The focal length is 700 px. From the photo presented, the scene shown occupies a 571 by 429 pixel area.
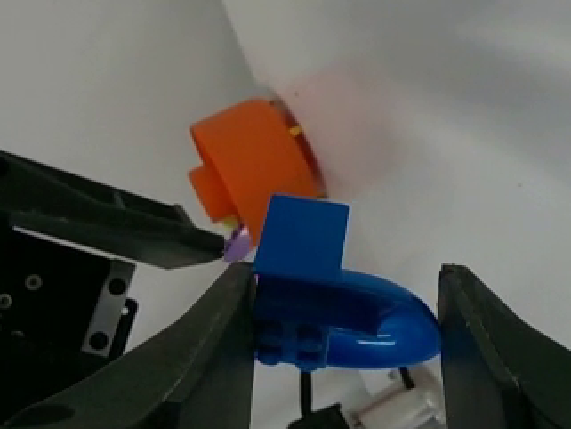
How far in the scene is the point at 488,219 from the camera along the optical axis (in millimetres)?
400

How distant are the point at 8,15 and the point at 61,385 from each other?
0.660 metres

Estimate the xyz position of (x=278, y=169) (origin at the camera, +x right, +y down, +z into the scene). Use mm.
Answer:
(-6, -45, 702)

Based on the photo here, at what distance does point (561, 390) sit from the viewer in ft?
0.250

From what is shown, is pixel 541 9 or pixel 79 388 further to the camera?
pixel 541 9

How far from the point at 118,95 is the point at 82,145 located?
0.075m

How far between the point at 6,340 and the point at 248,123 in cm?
48.9

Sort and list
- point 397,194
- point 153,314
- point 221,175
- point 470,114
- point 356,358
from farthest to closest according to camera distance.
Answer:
point 153,314 → point 221,175 → point 397,194 → point 470,114 → point 356,358

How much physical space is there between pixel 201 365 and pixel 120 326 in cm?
17.8

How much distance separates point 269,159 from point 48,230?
0.474m

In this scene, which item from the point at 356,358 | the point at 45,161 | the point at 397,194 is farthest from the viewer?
the point at 45,161

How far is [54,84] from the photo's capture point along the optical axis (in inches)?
33.23

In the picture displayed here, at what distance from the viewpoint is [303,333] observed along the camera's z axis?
13.5cm

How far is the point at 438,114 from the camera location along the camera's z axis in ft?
1.294

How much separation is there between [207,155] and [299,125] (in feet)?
0.327

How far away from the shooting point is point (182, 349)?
0.317 ft

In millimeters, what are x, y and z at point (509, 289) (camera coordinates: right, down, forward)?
(138, 46, 421)

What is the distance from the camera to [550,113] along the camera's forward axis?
0.286 meters

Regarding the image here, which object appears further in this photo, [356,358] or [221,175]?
[221,175]

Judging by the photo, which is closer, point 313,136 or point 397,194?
point 397,194

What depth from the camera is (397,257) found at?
0.619 metres

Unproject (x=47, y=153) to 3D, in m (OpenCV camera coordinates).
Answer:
(-0.281, -0.073, 0.866)

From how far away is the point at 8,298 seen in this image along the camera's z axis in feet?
0.809
